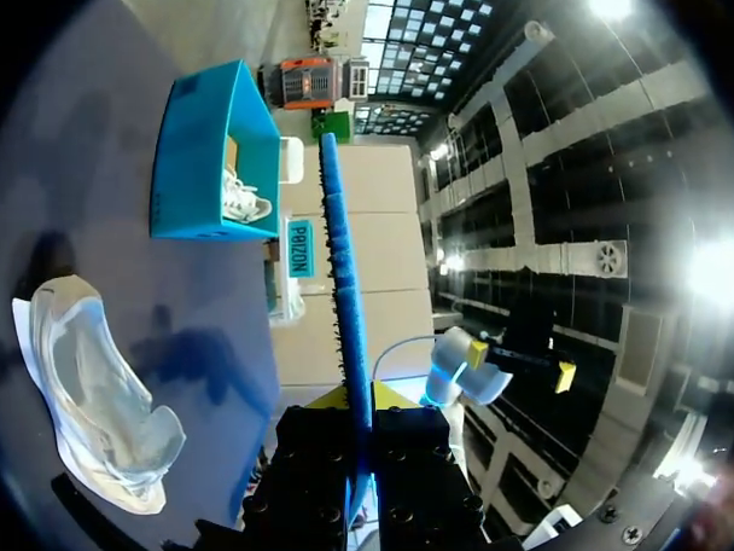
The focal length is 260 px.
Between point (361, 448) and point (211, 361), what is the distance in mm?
539

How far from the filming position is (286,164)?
1987 mm

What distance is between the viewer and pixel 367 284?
233.2 cm

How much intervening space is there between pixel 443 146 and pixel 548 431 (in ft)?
26.471

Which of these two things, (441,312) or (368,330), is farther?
(441,312)

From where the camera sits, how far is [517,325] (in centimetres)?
29.8

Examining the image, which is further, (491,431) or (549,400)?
(491,431)

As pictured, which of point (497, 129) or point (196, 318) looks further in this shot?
point (497, 129)

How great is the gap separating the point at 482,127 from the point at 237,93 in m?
6.871

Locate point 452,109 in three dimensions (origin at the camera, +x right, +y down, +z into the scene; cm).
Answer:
(254.7, -499.6, 617.4)

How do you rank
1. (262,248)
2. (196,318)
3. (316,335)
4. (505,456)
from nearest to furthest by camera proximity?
(196,318) → (262,248) → (316,335) → (505,456)

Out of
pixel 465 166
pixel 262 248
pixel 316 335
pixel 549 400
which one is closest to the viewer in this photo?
pixel 262 248

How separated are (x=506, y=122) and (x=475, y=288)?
13.970 feet

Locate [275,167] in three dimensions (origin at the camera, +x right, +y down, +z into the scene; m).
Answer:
(-0.254, -0.304, 0.638)

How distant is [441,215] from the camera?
24.397 feet

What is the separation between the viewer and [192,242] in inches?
16.79

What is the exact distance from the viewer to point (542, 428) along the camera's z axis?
3.683 metres

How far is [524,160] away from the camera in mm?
4228

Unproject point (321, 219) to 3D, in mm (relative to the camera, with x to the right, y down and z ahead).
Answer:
(-443, -553, 2443)

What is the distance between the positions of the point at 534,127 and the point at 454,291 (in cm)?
486.4

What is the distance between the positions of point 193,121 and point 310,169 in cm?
232.2

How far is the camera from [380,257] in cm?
239.7

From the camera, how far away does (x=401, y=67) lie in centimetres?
528.9
